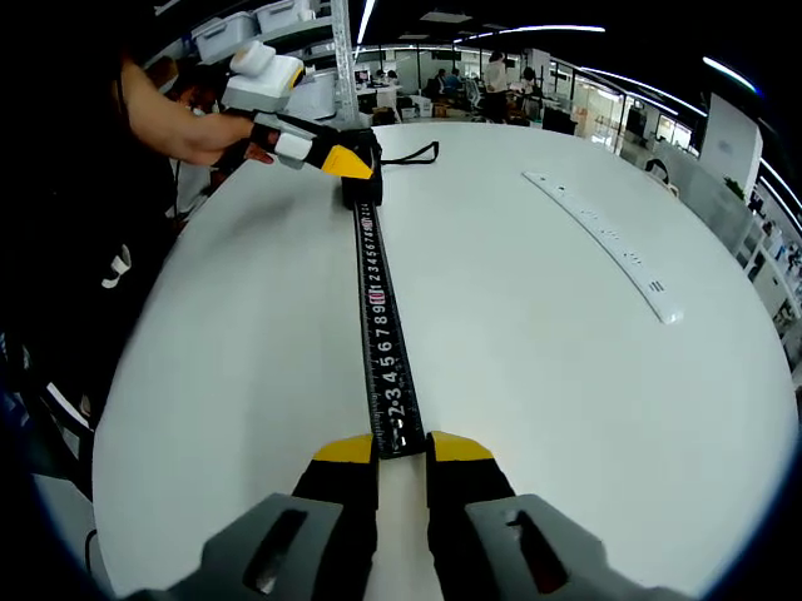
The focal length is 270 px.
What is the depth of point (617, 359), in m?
0.141
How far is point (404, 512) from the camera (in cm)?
9.9
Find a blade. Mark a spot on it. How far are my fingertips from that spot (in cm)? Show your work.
Where the fingertips would meet: at (414, 429), depth: about 12.5 cm
Blade: at (375, 313), depth: about 16.7 cm
Forward = object depth - fingertip depth = 16.7 - 12.5 = 4.2 cm
Right of the fingertips: about -2.4 cm
Down from the fingertips: about -5.9 cm
Total distance = sqrt(forward^2 + right^2 + down^2) = sqrt(4.2^2 + (-2.4)^2 + (-5.9)^2) = 7.6 cm
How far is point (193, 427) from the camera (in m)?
0.122
